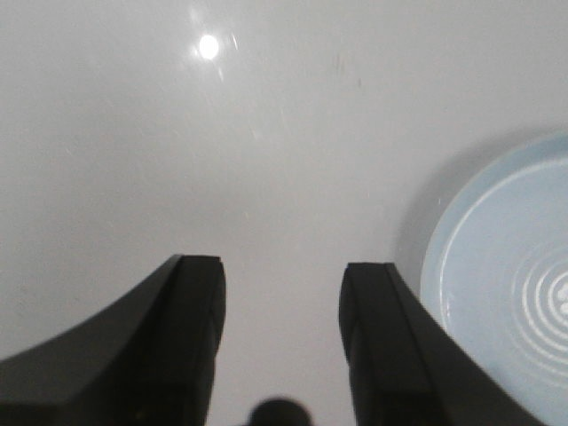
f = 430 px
### How far do you reckon point <287, 229> is from point <362, 151>?
[A] 0.167 metres
[B] 0.076 metres
[B] 0.076 metres

### Camera distance of point <393, 189>?
[A] 0.620 metres
[B] 0.896 metres
[C] 0.430 metres
[D] 0.298 metres
[D] 0.298 metres

### Depth to point <478, 287>, please.
[A] 0.693 metres
[B] 0.271 metres
[C] 0.169 metres
[D] 0.433 metres
[B] 0.271 metres

### How far into the scene is point <362, 151>, counting from the camera?
[A] 0.297 metres
[B] 0.563 metres
[A] 0.297 metres

### What depth does the camera see point <92, 125> at?
[A] 0.488 metres
[B] 0.316 metres
[C] 1.158 metres
[D] 0.752 metres
[B] 0.316 metres

